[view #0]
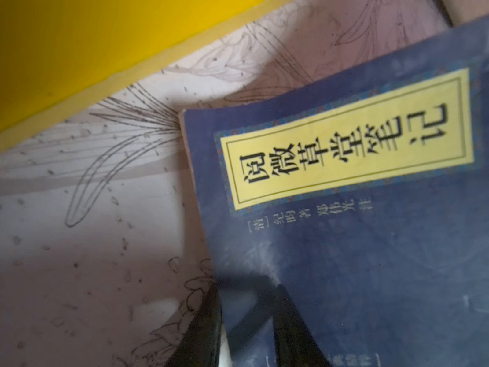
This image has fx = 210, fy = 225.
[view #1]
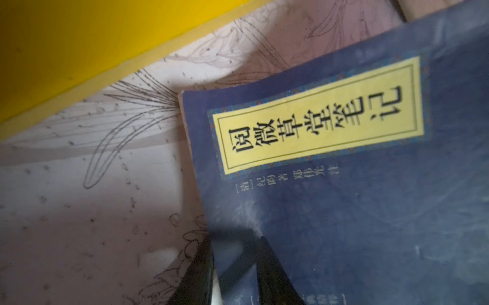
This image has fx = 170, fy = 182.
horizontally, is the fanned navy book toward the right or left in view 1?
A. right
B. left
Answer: A
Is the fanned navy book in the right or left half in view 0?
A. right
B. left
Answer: A
